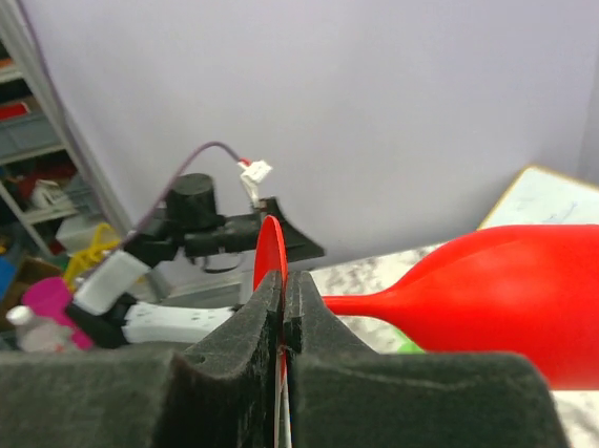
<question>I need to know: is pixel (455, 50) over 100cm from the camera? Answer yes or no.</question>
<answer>No</answer>
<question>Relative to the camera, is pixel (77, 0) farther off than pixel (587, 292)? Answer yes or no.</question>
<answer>Yes</answer>
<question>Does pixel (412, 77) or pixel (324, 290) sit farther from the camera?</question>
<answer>Pixel (324, 290), by depth.</answer>
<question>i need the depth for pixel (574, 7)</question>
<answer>Pixel (574, 7) sits about 74.4cm away.</answer>
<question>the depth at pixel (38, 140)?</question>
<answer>Estimated at 212.5cm.</answer>
